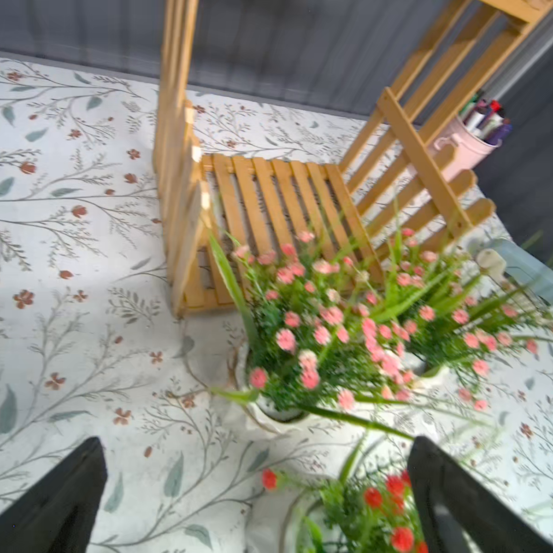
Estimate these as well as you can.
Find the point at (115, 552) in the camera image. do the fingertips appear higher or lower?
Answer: In the camera image, the fingertips appear higher than the point at (115, 552).
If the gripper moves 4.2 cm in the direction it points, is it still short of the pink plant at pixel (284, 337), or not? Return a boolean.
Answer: true
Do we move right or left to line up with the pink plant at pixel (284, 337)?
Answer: Right, as far as I can tell.
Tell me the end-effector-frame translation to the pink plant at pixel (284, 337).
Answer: It's 1.7 cm right, 2.4 cm down and 8.4 cm forward.
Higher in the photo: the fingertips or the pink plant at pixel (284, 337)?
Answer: In the photo, the pink plant at pixel (284, 337) appears higher than the fingertips.
